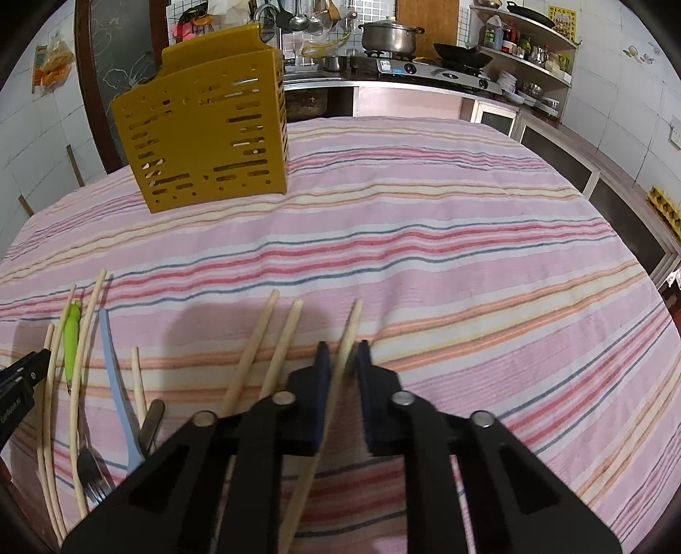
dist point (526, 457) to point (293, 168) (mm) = 279
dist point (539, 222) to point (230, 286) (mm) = 273
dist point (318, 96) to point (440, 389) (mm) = 1069
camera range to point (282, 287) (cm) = 15.2
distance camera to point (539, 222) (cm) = 19.9
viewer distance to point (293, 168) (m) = 0.249
